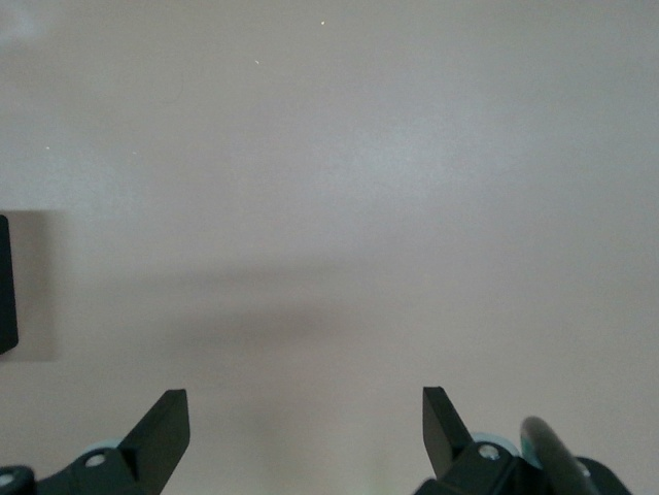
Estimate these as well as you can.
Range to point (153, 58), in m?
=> 0.615
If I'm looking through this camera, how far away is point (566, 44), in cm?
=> 59.2
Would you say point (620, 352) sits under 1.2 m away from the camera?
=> yes
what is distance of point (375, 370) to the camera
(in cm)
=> 65.9
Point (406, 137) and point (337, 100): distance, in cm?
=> 12.1
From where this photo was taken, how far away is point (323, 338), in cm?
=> 65.6
